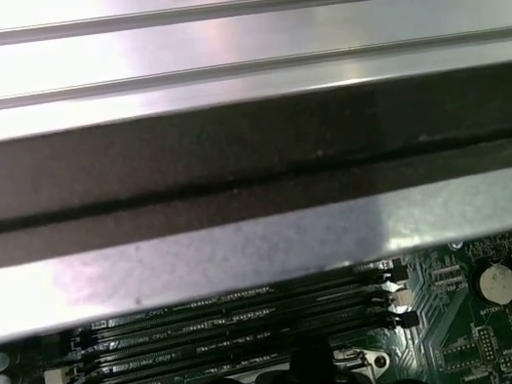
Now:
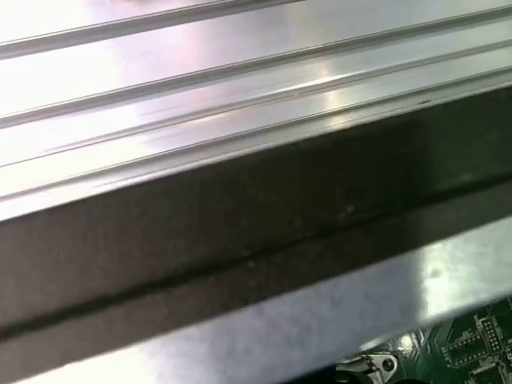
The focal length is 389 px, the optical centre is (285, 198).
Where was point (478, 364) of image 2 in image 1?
[470, 371]
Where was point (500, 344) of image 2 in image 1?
[495, 354]
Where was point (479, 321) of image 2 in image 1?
[475, 329]
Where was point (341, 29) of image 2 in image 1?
[366, 35]
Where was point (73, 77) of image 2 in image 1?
[107, 60]
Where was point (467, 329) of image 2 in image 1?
[463, 336]
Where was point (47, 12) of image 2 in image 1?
out of view
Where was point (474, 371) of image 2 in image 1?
[466, 378]
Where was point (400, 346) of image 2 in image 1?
[394, 345]
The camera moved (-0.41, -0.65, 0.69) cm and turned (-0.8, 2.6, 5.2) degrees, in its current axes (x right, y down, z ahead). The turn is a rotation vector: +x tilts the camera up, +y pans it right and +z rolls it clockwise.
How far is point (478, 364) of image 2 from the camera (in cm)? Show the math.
Same point in image 1: (470, 371)
Lens distortion: small
Corrected for the turn = (470, 371) rotated by (0.8, -2.6, -5.2) degrees = (462, 345)
Parallax in y = 345 - 364 = -19 px
Pixels from centre = 345 - 198 = 147 px
Depth = (focal length × move down - pixels from centre × move ahead) / parallax = (389 × (-0.65) - 147 × 0.69) / (-19) = (-252.85 - 101.43) / (-19) = -354.28 / (-19) = 18.6 cm
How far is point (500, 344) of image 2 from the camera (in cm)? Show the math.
Same point in image 1: (495, 354)
Lens distortion: small
Corrected for the turn = (495, 354) rotated by (0.8, -2.6, -5.2) degrees = (484, 326)
Parallax in y = 326 - 344 = -18 px
Pixels from centre = 326 - 198 = 128 px
Depth = (focal length × move down - pixels from centre × move ahead) / parallax = (389 × (-0.65) - 128 × 0.69) / (-18) = (-252.85 - 88.32) / (-18) = -341.17 / (-18) = 19.0 cm
